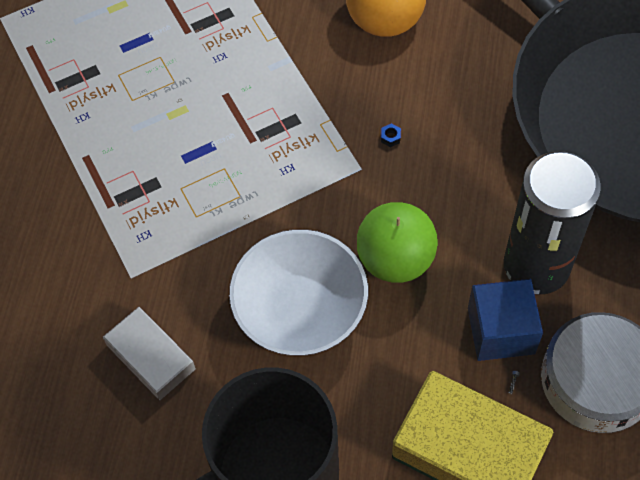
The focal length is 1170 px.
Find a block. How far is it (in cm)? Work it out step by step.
Position in the image: (149, 353)
Edge pixels: (120, 322), (178, 383)
Apparent size = sqrt((178 - 120)^2 + (383 - 322)^2) = 84 px
Physical size ≈ 6.6 cm
Distance = focal length * physical size / apparent size = 1170 * 6.6 / 84 = 91.9 cm
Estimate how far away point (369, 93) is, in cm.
101.0
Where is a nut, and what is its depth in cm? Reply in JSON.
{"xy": [390, 130], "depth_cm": 98.7}
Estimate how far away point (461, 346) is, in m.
0.90
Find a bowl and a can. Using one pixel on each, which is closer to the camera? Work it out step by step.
Bowl: pixel (298, 292), depth ≈ 92.0 cm
Can: pixel (551, 220), depth ≈ 80.9 cm
Comparison: 80.9 < 92.0
Closer: can
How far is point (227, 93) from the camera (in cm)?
101.4
